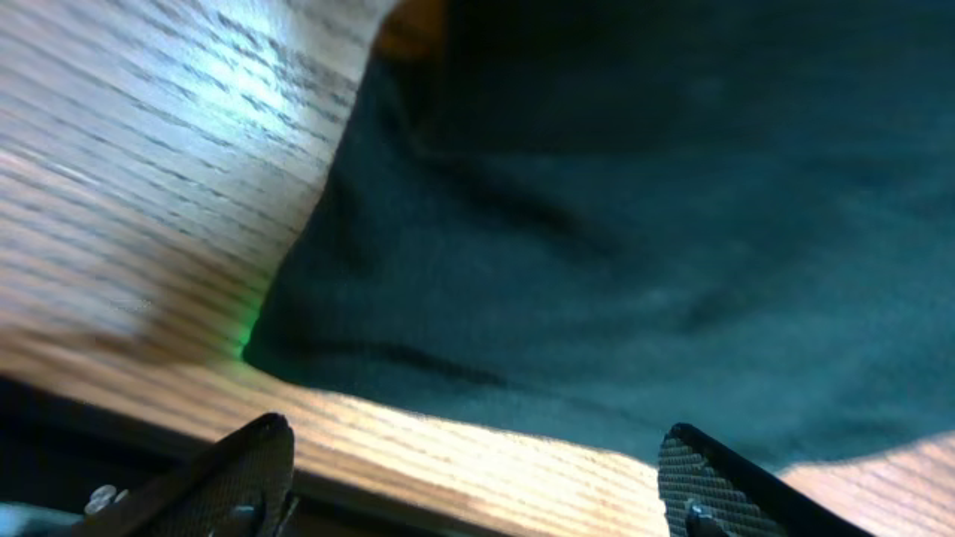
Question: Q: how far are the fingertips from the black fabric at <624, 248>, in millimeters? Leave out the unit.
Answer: 47

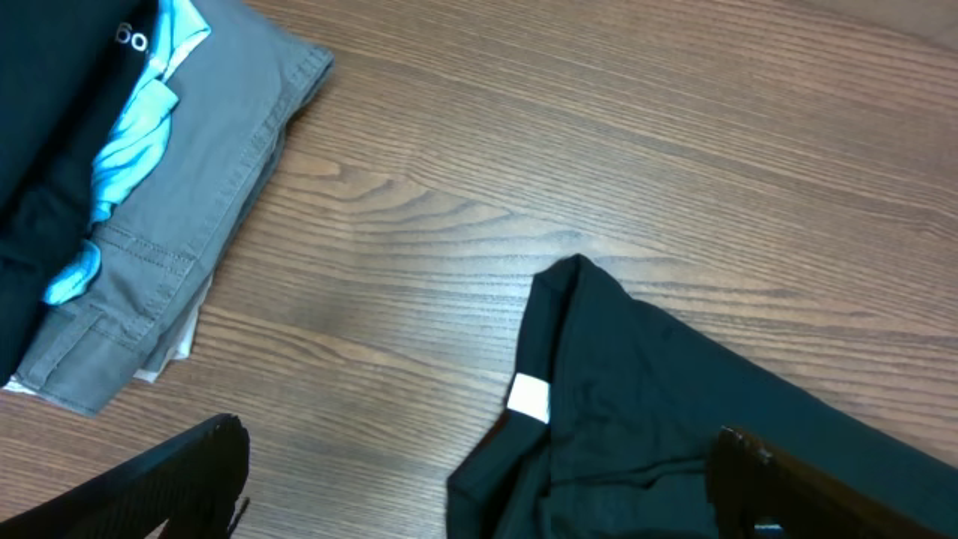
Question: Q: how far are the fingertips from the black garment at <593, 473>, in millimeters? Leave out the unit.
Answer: 292

